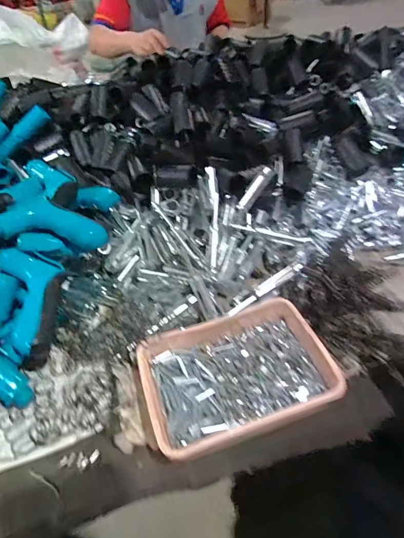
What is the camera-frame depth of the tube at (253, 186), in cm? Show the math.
Edge pixels: (271, 168), (240, 210)
Real span across the view: about 8.2 cm
Span in pixels = sqrt((271 - 240)^2 + (210 - 168)^2) = 52 px
Focal length: about 370 px
Depth = focal length * real span / span in pixels = 370 * 8.2 / 52 = 58.3 cm
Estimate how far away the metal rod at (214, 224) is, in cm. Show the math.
Edge pixels: (211, 166), (216, 268)
Real span across the view: about 15.5 cm
Span in pixels = sqrt((216 - 211)^2 + (268 - 166)^2) = 102 px
Depth = focal length * real span / span in pixels = 370 * 15.5 / 102 = 56.2 cm
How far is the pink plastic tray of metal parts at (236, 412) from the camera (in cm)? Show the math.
Edge pixels: (146, 408), (328, 351)
Real span across the view: about 21.6 cm
Span in pixels = sqrt((328 - 146)^2 + (408 - 351)^2) = 191 px
Depth = focal length * real span / span in pixels = 370 * 21.6 / 191 = 41.8 cm
